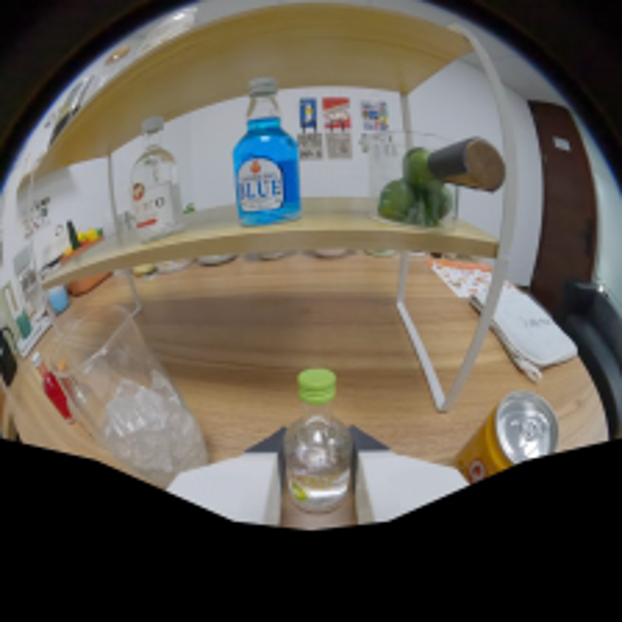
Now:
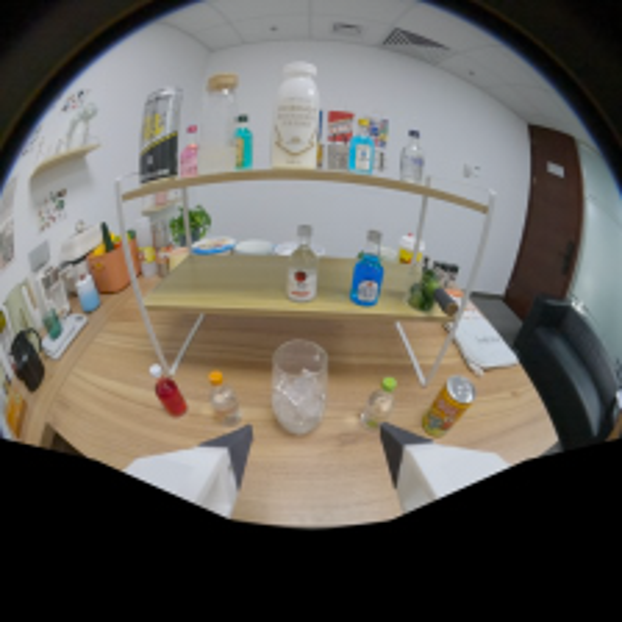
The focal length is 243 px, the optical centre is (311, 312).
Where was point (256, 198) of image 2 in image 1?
hidden
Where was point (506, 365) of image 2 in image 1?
[566, 358]
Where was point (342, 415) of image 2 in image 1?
hidden
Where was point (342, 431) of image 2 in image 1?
hidden
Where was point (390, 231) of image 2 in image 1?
hidden
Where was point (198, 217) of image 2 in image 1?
hidden
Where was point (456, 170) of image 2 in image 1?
hidden
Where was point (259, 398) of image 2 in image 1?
hidden
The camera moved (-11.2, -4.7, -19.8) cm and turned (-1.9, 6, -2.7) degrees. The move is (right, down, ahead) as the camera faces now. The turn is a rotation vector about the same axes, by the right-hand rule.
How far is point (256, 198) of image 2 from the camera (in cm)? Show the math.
In image 1: hidden, so can't triangulate
Depth by eye ≈ 184.8 cm
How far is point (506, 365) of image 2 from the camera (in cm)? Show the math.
In image 1: (566, 358)
Lens distortion: too large to triangulate
Depth by eye ≈ 42.8 cm
